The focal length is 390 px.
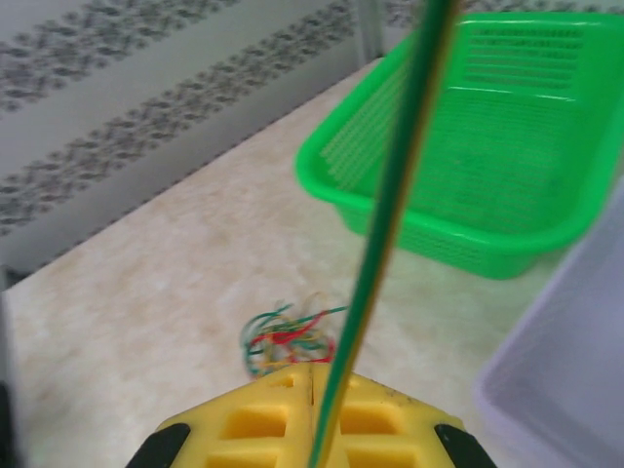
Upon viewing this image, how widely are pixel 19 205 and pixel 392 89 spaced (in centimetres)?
53.0

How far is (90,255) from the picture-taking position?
0.520 m

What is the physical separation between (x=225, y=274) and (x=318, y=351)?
16.0 centimetres

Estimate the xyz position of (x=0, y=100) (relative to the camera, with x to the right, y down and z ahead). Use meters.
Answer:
(-0.378, -0.167, 0.461)

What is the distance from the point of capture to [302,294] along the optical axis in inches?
15.59

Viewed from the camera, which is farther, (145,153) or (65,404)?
(145,153)

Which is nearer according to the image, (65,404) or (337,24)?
(65,404)

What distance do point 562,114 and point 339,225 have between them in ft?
1.029

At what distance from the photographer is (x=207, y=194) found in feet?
1.800

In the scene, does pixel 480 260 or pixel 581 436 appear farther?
pixel 480 260

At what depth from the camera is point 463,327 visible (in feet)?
1.093

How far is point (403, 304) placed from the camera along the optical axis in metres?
0.361

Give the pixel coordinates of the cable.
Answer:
[390, 195]

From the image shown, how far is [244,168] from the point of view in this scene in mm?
571

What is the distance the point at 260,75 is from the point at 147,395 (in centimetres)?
51.9

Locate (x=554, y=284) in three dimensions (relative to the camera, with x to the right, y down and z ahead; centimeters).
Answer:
(16.2, 3.1, 25.4)

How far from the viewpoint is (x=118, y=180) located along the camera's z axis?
59.2 centimetres

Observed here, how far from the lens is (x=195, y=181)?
22.75 inches
